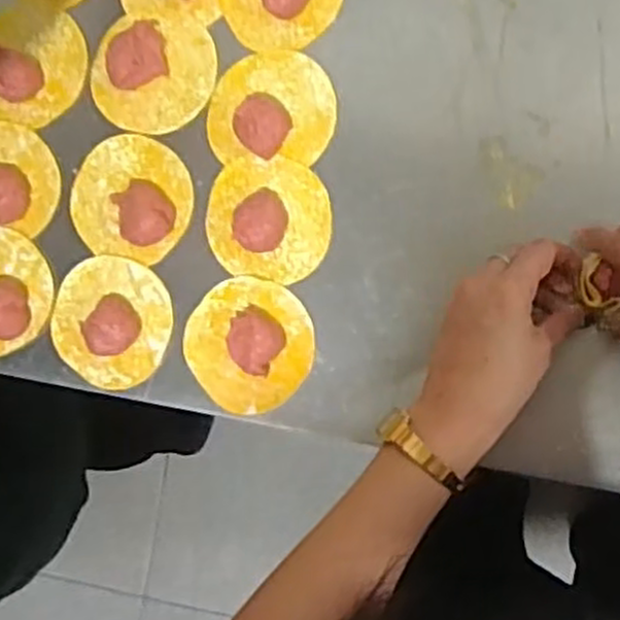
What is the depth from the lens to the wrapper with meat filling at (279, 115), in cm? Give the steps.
Edges: (208, 108), (337, 108)
Physical size parallel to the image plane: about 8.3 cm
Size in the image = 337 - 208 = 129 px
Focal length: about 790 px
Depth = focal length * physical size / size in the image = 790 * 8.3 / 129 = 50.8 cm
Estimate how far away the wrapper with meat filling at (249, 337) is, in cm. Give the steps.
Edges: (249, 276), (249, 416)
Physical size parallel to the image plane: about 9.0 cm
Size in the image = 416 - 276 = 140 px
Depth = focal length * physical size / size in the image = 790 * 9.0 / 140 = 50.8 cm
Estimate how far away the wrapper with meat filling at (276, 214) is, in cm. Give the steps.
Edges: (204, 222), (332, 222)
Physical size parallel to the image plane: about 8.2 cm
Size in the image = 332 - 204 = 128 px
Depth = focal length * physical size / size in the image = 790 * 8.2 / 128 = 50.6 cm
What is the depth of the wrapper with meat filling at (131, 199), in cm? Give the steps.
Edges: (135, 134), (135, 261)
Physical size parallel to the image plane: about 8.3 cm
Size in the image = 261 - 134 = 127 px
Depth = focal length * physical size / size in the image = 790 * 8.3 / 127 = 51.6 cm
